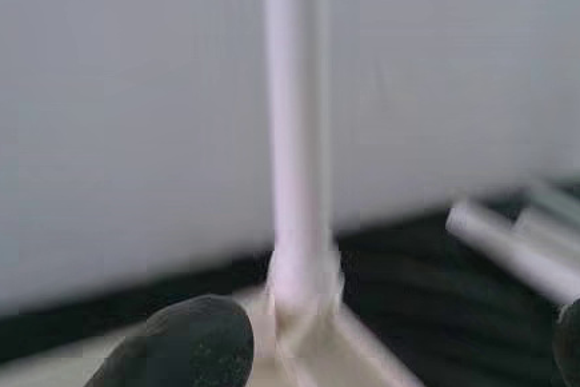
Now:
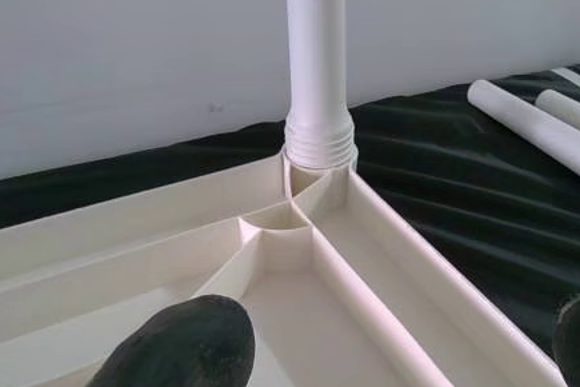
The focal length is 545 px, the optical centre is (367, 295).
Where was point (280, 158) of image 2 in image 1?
[266, 295]
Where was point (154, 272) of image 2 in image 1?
out of view
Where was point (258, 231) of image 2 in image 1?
hidden
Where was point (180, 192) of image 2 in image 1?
hidden
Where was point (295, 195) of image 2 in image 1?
[280, 336]
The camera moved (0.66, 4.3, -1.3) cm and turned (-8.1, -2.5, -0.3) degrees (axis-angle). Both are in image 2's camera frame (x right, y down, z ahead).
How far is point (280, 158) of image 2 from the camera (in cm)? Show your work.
Match in image 1: (266, 295)
Lens distortion: small
Without the rotation = (266, 295) rotated by (8.1, 2.5, 0.3) degrees = (290, 217)
Disparity in y = 217 - 158 = 59 px
Pixels from centre = 217 - 295 = -78 px
Depth = (focal length × move down - pixels from centre × move ahead) / disparity = (545 × 4.3 - (-78) × (-1.3)) / 59 = (2343.5 - 101.4) / 59 = 2242.1 / 59 = 38.0 cm
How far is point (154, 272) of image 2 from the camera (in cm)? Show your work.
Match in image 1: out of view, so can't triangulate
Depth ≈ 33.7 cm
